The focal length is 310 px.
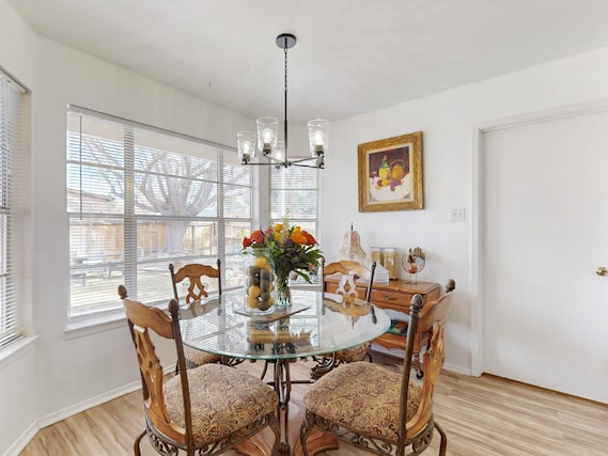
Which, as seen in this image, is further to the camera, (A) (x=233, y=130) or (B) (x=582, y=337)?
(A) (x=233, y=130)

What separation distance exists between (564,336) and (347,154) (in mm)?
2503

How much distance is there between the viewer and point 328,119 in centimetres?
356

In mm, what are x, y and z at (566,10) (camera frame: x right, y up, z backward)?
(1508, 1255, -1846)

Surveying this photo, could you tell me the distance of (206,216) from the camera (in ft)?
10.1

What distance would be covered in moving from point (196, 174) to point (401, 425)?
2614mm

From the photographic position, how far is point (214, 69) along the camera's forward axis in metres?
2.41

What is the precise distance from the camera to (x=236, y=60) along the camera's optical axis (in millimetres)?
2276

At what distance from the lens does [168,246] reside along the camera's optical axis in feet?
9.03

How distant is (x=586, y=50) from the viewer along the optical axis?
2.30m

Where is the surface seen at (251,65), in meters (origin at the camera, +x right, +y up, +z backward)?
(-0.41, 1.24, -2.35)

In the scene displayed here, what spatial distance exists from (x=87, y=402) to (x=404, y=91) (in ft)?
11.8

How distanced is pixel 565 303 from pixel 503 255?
53 centimetres

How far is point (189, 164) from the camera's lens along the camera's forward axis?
293 centimetres

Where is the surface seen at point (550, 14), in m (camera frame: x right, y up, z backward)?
(1.45, 1.26, -1.88)

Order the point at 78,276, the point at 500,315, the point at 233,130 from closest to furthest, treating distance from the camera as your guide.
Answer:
the point at 78,276 → the point at 500,315 → the point at 233,130

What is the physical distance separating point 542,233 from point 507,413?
1398 millimetres

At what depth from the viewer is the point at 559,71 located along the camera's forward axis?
7.94 ft

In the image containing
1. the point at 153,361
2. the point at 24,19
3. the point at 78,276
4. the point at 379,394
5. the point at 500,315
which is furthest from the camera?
the point at 500,315

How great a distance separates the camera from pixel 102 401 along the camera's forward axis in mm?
2206

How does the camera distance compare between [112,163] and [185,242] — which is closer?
[112,163]

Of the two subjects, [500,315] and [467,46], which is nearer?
[467,46]

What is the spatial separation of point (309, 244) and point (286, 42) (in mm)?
1338
